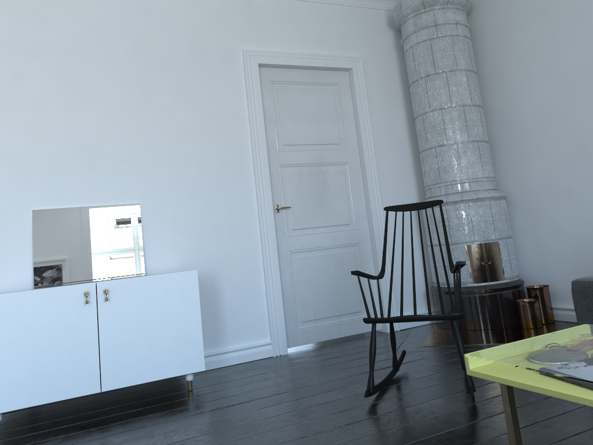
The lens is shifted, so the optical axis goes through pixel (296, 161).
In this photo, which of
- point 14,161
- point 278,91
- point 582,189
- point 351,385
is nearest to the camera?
point 351,385

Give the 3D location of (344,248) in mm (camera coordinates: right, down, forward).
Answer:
(412, 751, 4394)

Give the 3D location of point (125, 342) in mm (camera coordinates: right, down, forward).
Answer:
(-1000, 1057, 2989)

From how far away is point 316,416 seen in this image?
2441 mm

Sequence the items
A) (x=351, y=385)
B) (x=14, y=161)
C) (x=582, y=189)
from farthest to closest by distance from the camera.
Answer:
1. (x=582, y=189)
2. (x=14, y=161)
3. (x=351, y=385)

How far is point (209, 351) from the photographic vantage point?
3713 millimetres

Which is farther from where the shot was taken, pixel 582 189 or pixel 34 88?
pixel 582 189

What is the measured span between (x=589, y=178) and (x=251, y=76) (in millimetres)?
2711

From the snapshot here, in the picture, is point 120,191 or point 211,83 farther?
point 211,83

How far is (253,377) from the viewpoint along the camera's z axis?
3.32 metres

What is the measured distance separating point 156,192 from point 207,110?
2.52 ft

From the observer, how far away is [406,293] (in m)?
4.49

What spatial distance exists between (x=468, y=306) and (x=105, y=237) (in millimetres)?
2810

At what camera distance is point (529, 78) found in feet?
13.8

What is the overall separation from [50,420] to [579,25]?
14.3ft

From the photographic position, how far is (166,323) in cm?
310

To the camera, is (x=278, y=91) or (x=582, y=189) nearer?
(x=582, y=189)

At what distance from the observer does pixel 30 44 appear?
3.62 meters

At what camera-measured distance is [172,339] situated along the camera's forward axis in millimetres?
3098

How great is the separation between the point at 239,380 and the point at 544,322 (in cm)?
239

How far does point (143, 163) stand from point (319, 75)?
1.78m

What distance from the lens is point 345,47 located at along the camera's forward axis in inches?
186

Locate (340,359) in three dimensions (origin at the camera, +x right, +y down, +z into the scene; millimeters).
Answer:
(308, 1374, 3543)
